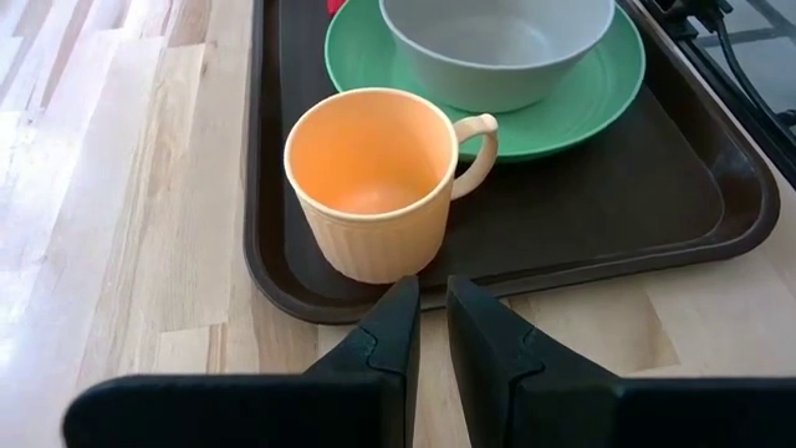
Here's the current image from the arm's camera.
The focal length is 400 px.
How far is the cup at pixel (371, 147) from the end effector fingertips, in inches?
6 inches
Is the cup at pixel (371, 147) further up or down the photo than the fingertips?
up
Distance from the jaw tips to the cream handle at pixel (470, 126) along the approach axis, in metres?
0.13 metres
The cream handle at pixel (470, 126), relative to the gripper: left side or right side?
right
